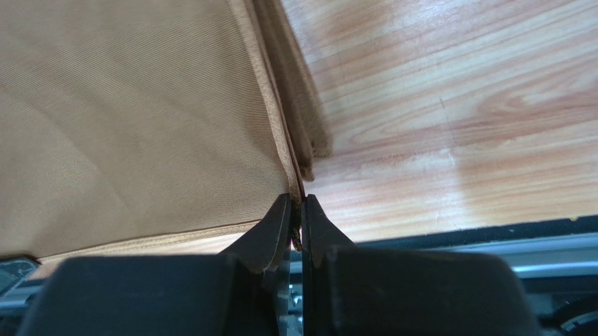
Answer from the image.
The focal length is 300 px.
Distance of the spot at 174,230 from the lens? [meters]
0.213
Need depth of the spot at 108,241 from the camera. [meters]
0.237
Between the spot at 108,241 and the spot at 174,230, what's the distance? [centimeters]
6.9
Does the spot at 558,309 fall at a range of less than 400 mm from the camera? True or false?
True.
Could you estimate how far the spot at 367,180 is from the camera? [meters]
0.158
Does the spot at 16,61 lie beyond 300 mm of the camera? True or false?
False.
